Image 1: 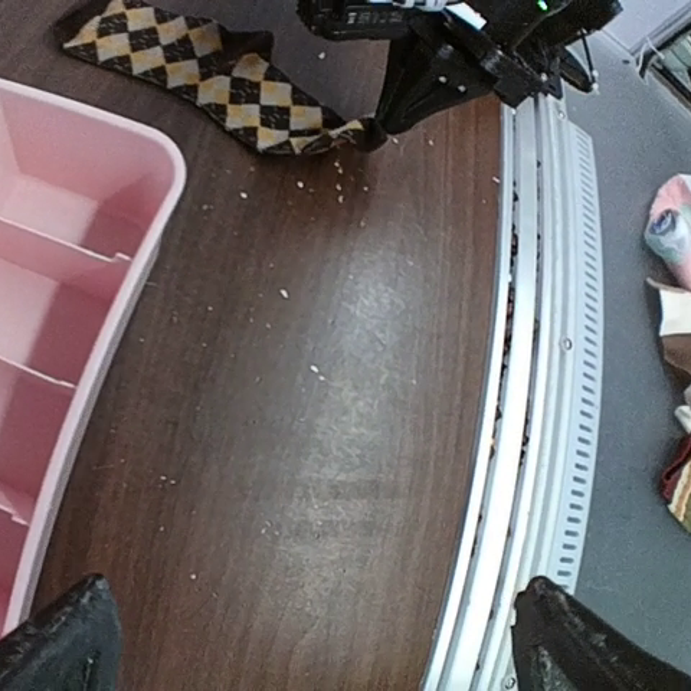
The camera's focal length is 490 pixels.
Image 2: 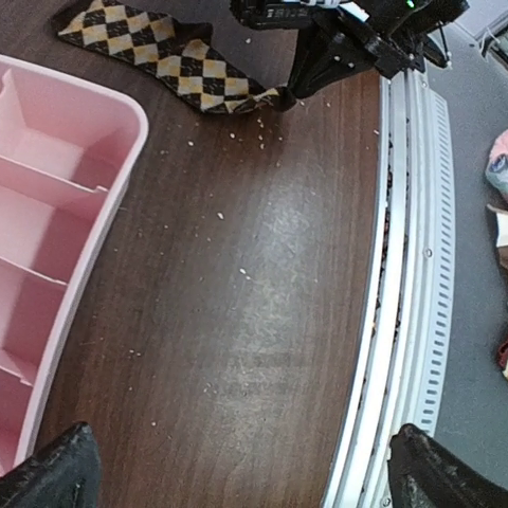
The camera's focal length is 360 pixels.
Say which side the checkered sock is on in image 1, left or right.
left

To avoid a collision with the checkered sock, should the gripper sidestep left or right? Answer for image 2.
right

